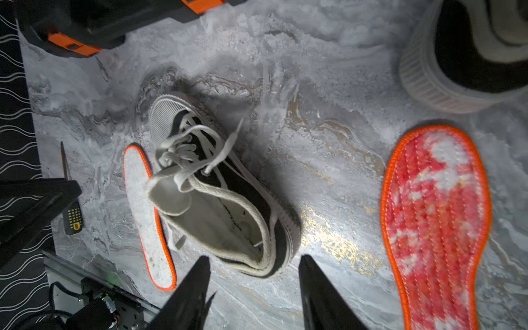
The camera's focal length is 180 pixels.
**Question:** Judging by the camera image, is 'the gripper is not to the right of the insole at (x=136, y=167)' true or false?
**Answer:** false

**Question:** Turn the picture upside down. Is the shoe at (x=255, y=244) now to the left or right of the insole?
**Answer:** left

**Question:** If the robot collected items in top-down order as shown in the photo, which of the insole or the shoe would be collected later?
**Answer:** the shoe

